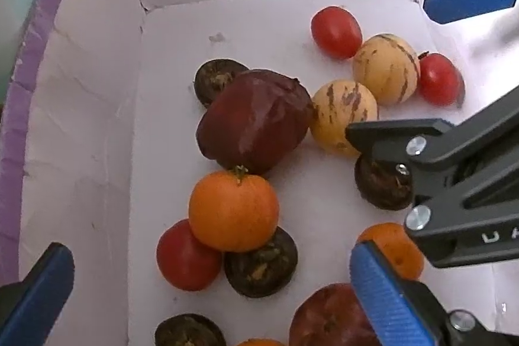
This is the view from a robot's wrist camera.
Prompt: Scanning this photo from bottom to top, which of the dark brown fruit seen at (x=261, y=262) or the big wrinkled maroon fruit seen at (x=255, y=121) do you reach last?
Response: The big wrinkled maroon fruit

Prompt: Right or left: which direction should I push the white box seen at (x=73, y=138) to widen its gap from the photo's centre line?
Response: Left

Prompt: Would it be wrong to say the part of the white box seen at (x=73, y=138) is in the right half of the picture?
Response: Yes

